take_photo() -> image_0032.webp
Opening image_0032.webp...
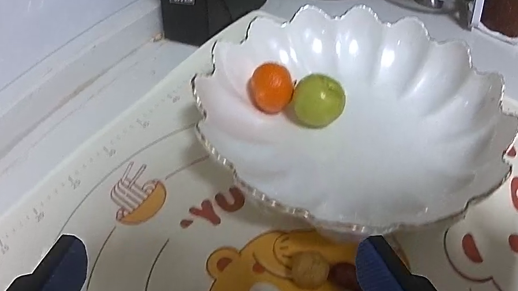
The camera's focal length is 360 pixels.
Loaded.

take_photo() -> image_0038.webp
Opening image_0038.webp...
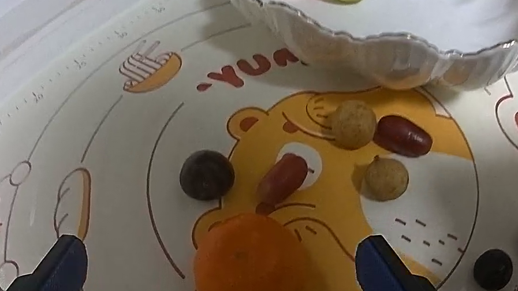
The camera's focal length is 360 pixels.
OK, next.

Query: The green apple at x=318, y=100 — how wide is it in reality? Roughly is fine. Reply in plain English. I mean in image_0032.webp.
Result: A grasp on the green apple at x=318, y=100 requires a jaw opening of about 2 inches.
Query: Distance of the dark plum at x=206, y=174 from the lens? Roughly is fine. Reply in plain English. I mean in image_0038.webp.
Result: The camera depth at the dark plum at x=206, y=174 is 7 inches.
